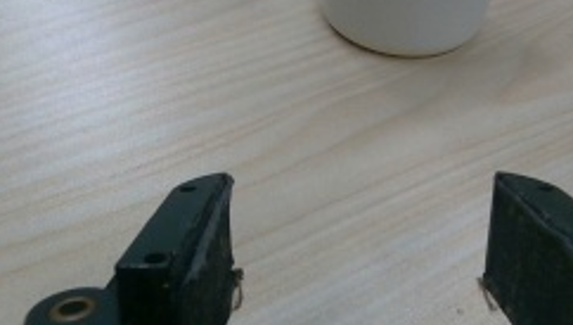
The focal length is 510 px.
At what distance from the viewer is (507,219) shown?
0.292ft

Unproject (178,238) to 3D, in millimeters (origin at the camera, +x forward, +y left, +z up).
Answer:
(75, 15, -11)

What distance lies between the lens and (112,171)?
0.153m

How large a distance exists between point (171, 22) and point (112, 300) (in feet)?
0.550

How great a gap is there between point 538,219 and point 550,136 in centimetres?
10.4

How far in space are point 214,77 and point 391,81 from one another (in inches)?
2.56

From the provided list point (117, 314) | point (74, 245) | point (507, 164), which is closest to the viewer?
point (117, 314)

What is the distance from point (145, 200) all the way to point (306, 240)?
1.83 inches

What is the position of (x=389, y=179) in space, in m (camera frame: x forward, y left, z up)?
(0.153, -0.031, -0.005)

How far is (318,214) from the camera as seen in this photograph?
14.2cm

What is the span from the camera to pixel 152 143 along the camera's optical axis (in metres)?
0.162

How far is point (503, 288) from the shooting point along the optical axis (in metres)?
0.091

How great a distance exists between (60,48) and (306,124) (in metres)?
0.100

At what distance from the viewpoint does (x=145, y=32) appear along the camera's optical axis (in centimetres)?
20.8

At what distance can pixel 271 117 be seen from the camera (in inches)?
6.77

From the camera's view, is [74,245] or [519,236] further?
[74,245]

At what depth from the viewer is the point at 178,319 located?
6.8 cm

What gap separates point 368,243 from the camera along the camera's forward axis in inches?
5.35

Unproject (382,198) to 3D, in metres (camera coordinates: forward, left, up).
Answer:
(0.148, -0.028, -0.010)

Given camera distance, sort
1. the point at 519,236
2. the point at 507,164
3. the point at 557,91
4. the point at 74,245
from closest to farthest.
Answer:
1. the point at 519,236
2. the point at 74,245
3. the point at 507,164
4. the point at 557,91

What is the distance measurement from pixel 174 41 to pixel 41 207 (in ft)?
0.290

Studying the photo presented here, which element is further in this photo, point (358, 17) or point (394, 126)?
point (358, 17)

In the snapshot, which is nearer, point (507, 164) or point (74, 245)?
point (74, 245)
